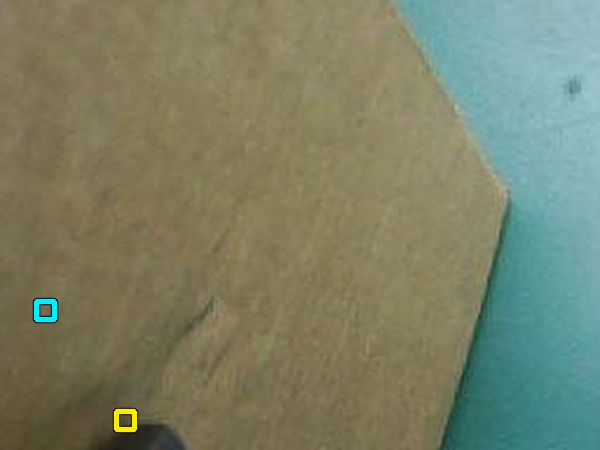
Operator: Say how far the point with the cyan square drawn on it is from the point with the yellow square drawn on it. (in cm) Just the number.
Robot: 2.3
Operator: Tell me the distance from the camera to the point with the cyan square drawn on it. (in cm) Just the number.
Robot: 10.2
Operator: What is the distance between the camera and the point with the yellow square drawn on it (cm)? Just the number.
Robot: 12.1
